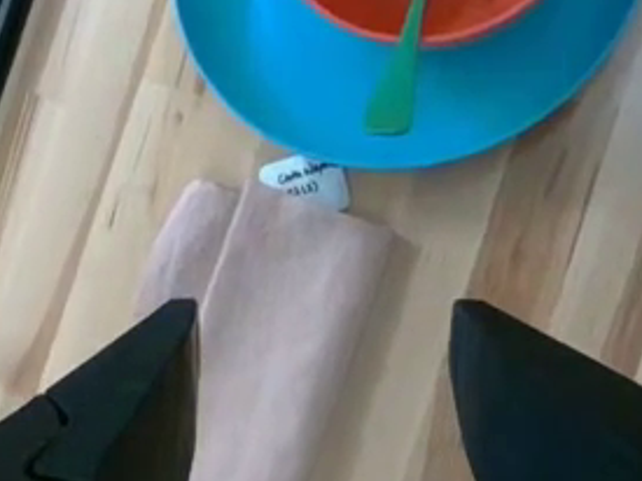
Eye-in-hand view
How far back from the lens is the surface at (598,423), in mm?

Around 72 mm

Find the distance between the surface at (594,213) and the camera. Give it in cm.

Around 39.0 cm

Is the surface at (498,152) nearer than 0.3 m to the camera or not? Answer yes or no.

No

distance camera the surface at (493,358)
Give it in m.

Around 0.091 m

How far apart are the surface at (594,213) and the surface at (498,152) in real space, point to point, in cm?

Around 5.7 cm

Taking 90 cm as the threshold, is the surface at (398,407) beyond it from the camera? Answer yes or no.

No

